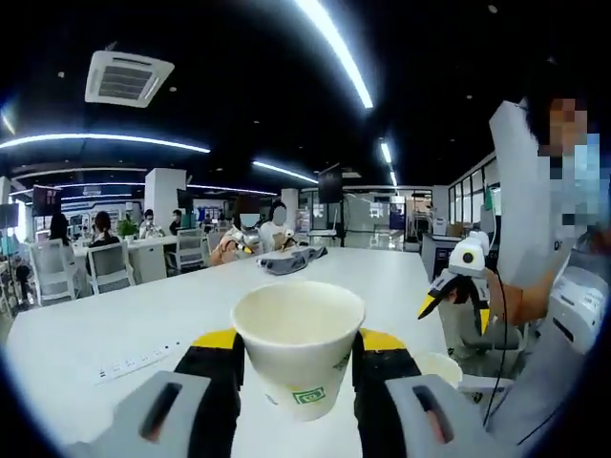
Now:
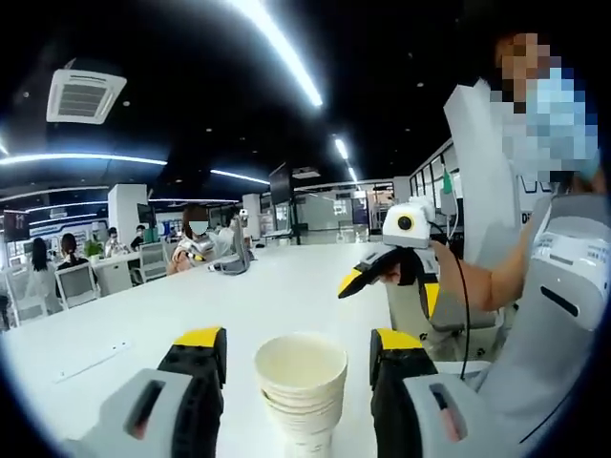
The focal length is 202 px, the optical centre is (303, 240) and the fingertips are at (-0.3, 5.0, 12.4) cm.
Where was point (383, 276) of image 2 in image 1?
[445, 298]
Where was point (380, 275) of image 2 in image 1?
[444, 297]
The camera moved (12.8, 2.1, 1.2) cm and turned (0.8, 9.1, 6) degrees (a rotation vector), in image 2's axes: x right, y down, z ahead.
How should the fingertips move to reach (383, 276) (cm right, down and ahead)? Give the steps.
Same point in image 1: (445, 298)
Lens distortion: too large to triangulate
Depth by eye ~ 32.6 cm
Right of the camera ~ 13.9 cm
Down from the camera ~ 6.2 cm
From the fingertips = (right, down, depth) - fingertips = (13.9, 6.2, 32.6) - (-0.3, 5.0, 12.4) = (14.2, 1.2, 20.2) cm
Between the fingers? no
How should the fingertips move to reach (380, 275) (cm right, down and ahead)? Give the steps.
Same point in image 1: (444, 297)
Lens distortion: too large to triangulate
Depth by eye ~ 31.4 cm
Right of the camera ~ 12.8 cm
Down from the camera ~ 5.8 cm
From the fingertips = (right, down, depth) - fingertips = (12.8, 5.8, 31.4) - (-0.3, 5.0, 12.4) = (13.1, 0.8, 19.0) cm
Between the fingers? no
